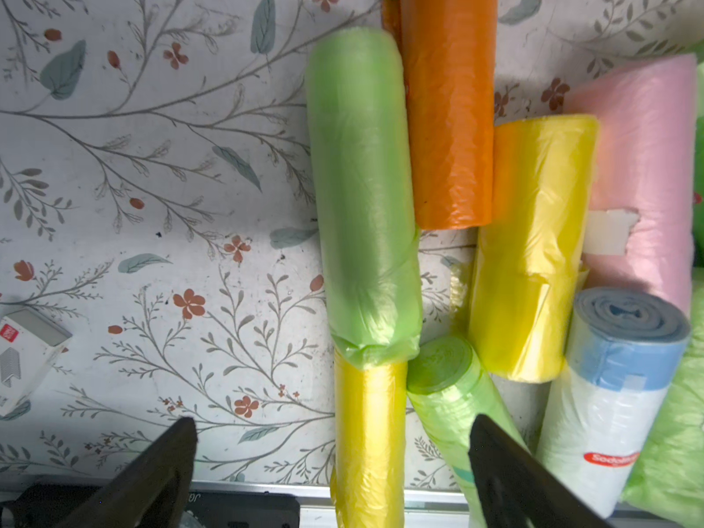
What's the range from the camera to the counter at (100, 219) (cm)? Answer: Roughly 16 centimeters.
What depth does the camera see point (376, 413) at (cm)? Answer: 17 centimeters, roughly.
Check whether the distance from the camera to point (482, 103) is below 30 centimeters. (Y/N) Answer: Y
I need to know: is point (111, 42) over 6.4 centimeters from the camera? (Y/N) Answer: Y
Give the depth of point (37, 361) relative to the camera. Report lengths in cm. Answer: The depth is 16 centimeters.
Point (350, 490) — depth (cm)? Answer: Point (350, 490) sits about 18 centimeters away.
